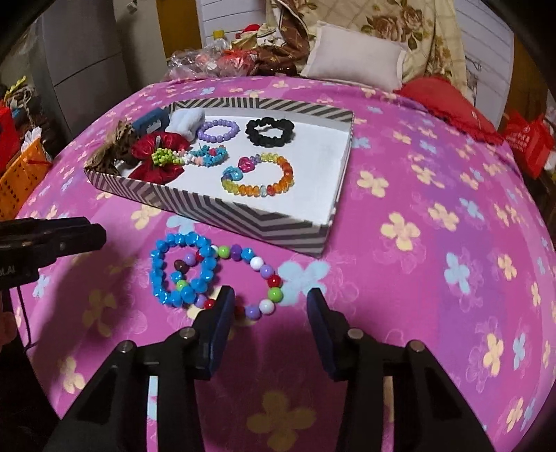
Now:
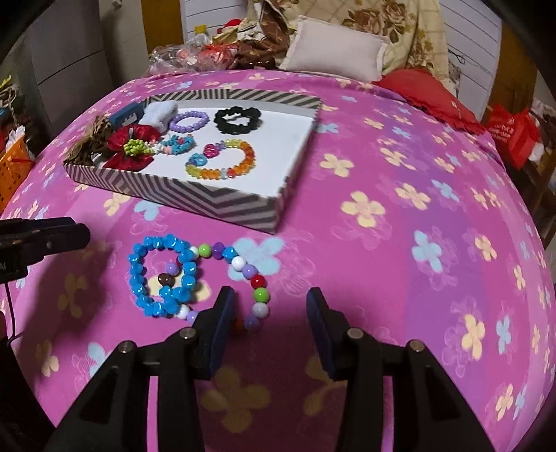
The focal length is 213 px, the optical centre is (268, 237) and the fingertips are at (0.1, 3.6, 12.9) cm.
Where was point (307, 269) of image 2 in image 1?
[352, 294]
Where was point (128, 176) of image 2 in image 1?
[161, 190]
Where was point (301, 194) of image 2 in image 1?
[341, 215]
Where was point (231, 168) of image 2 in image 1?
[271, 186]
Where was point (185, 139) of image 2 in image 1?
[217, 150]
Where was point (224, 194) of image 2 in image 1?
[273, 218]
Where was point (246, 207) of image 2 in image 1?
[295, 233]
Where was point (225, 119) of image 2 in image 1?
[257, 130]
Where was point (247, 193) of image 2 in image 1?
[299, 220]
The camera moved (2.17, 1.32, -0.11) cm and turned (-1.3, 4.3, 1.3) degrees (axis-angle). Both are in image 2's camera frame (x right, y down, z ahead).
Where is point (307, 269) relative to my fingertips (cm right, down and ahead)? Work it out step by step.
In image 1: (352, 294)
Lens distortion: too large to triangulate
Estimated depth ≈ 14.0 cm
Right of the camera = (x - centre x) * depth / focal length = (307 - 268) * 14.0 / 213 = 2.6 cm
Down from the camera = (y - centre y) * depth / focal length = (269 - 237) * 14.0 / 213 = 2.1 cm
From the fingertips = (right, down, depth) - fingertips = (2.6, 2.1, 14.0) - (0.1, 3.6, 12.9) = (2.5, -1.5, 1.1) cm
Would closing now pinch that exact spot? maybe
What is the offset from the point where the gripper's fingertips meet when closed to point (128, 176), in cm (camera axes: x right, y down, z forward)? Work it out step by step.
In image 1: (161, 190)
Lens distortion: too large to triangulate
Estimated depth ≈ 15.3 cm
Right of the camera ≈ -12.3 cm
Down from the camera ≈ -5.4 cm
From the fingertips = (right, down, depth) - fingertips = (-12.3, -5.4, 15.3) - (0.1, 3.6, 12.9) = (-12.4, -9.0, 2.4) cm
Would closing now pinch that exact spot? no
